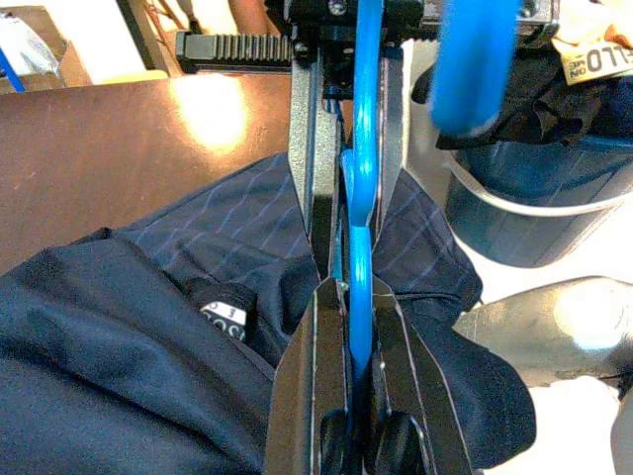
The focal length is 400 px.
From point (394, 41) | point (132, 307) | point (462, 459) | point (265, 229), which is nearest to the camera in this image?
point (462, 459)

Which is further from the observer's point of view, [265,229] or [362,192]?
[265,229]

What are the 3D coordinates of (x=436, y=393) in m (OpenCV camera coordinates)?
(0.020, 0.027, 0.069)

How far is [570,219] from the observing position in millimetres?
634

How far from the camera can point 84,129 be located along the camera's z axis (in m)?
0.42

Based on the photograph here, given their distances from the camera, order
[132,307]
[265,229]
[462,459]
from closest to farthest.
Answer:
[462,459] < [132,307] < [265,229]

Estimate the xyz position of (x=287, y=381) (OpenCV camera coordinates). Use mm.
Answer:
(-6, 26, 71)

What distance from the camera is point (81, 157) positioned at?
15.46 inches

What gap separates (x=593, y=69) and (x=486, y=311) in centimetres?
24.5

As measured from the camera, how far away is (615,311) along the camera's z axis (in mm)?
290

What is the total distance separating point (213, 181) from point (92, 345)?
0.20 meters

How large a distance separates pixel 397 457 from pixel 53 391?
170 mm

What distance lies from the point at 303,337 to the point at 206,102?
40.2 centimetres

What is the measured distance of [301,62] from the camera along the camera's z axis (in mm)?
139

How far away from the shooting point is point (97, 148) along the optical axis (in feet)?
1.31

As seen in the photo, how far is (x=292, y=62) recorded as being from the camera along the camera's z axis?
14.3cm

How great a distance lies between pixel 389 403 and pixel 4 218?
1.352 ft

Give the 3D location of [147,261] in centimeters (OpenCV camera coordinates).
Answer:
(-10.8, 1.6, 25.2)

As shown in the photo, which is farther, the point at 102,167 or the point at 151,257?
the point at 102,167

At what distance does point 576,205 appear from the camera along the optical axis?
61.2cm

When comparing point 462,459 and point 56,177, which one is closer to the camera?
point 462,459

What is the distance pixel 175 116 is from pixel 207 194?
143mm

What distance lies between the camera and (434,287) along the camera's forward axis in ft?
0.99
